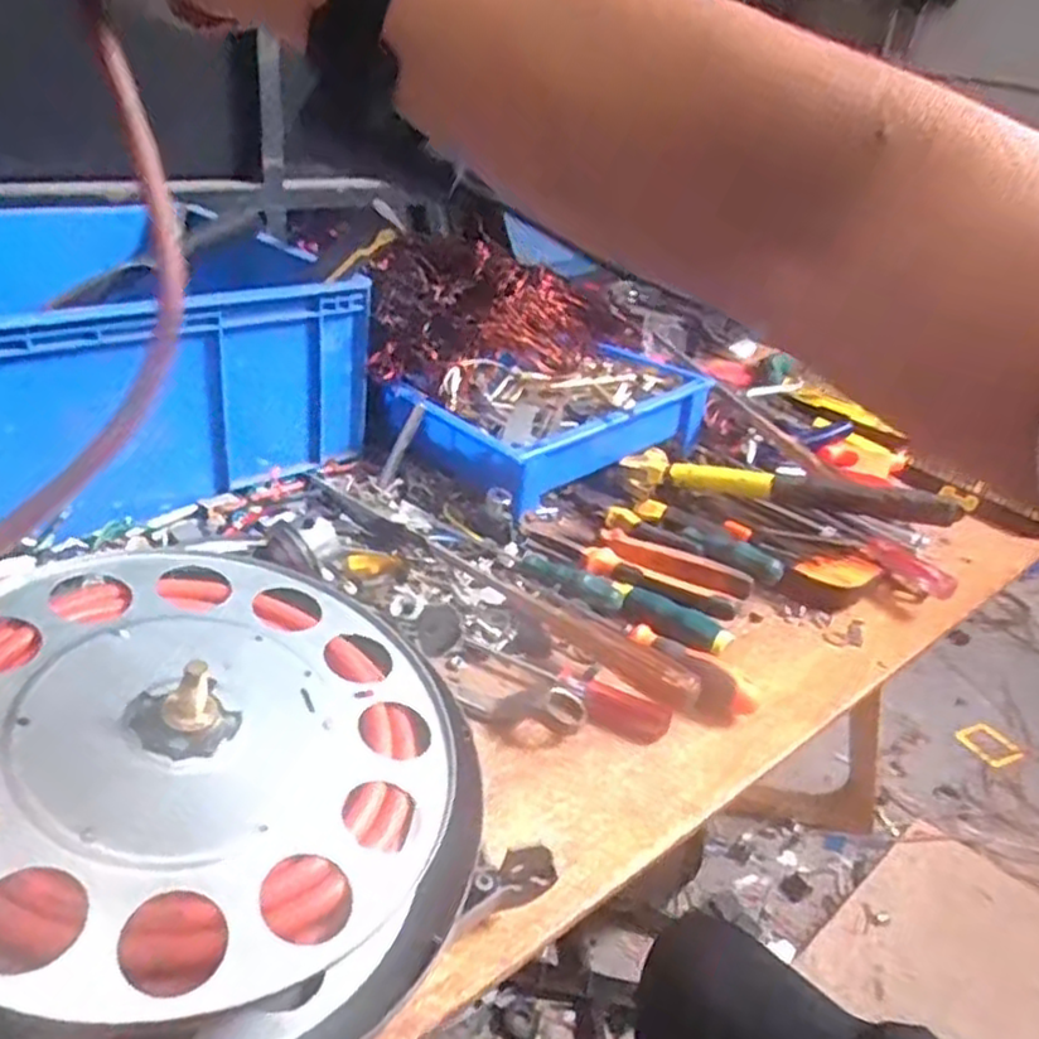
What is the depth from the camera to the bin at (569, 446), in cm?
87.9
